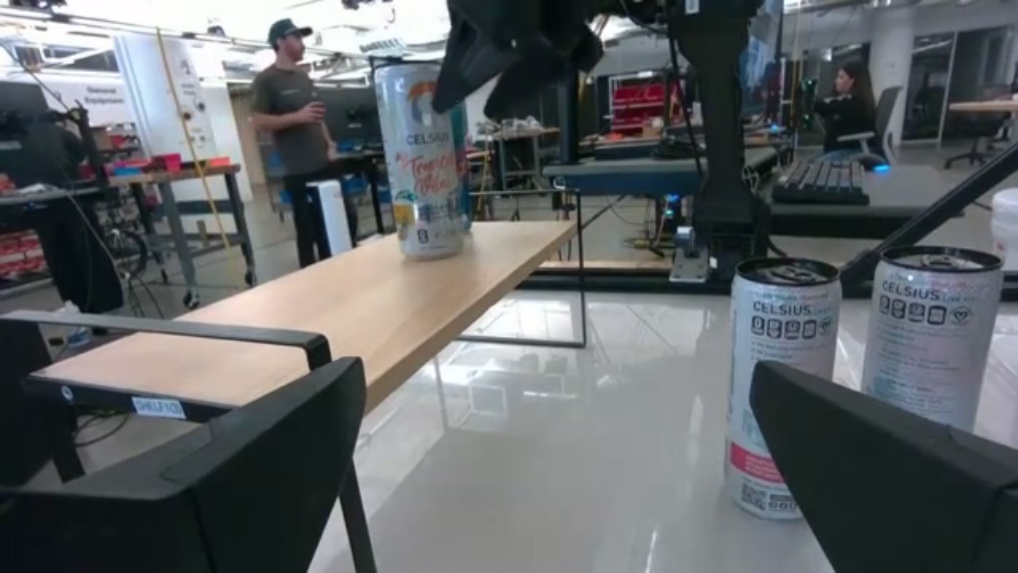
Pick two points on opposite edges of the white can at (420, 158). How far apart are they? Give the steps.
Physical size ≈ 6.0 cm
Opposite edges: (386, 164), (455, 154)
Size in the image = √((455 − 386)² + (164 − 154)²) = 70 px
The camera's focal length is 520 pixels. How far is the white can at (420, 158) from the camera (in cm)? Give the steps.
Depth = focal length × physical size ÷ size in the image = 520 × 6.0 ÷ 70 = 44.6 cm
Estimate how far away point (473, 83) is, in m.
0.336
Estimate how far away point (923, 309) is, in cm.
28.6
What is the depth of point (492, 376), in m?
0.558
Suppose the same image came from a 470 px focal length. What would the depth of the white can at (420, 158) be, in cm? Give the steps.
Depth = focal length × physical size ÷ size in the image = 470 × 6.0 ÷ 70 = 40.3 cm
